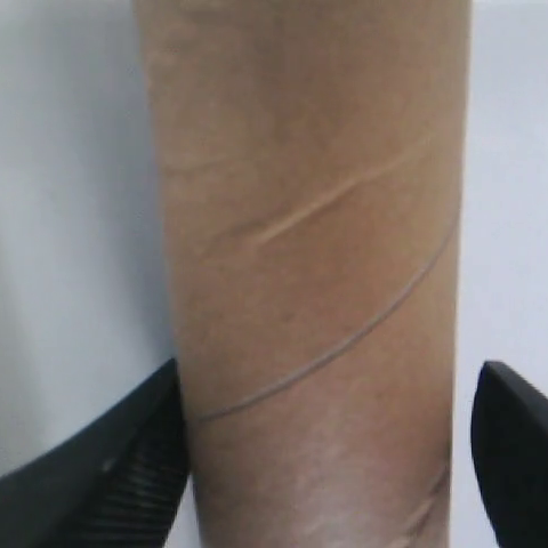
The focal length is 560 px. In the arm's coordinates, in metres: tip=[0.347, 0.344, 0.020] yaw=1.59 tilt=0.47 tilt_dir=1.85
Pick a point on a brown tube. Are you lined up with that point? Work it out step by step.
Brown tube: pixel (312, 228)
Going straight down, the gripper lands at: (340, 400)
Offset right in the image ≈ -0.018 m
Offset up in the image ≈ 0.043 m
Image right, in the arm's axes = (cos(yaw), sin(yaw)) = (cos(1.59), sin(1.59)) = (-0.019, 1.000)
Image up, in the arm's axes = (-sin(yaw), cos(yaw)) = (-1.000, -0.019)
Move = offset right × image right + offset up × image up = -0.018 × (-0.019, 1.000) + 0.043 × (-1.000, -0.019) = (-0.043, -0.019) m
Target = tip + move = (0.347, 0.344) + (-0.043, -0.019) = (0.304, 0.325) m
Distance to move = √((-0.043)² + (-0.019)²) = 0.047 m
Lined up (within 0.02 m)? 0.047 ≥ 0.02, so no
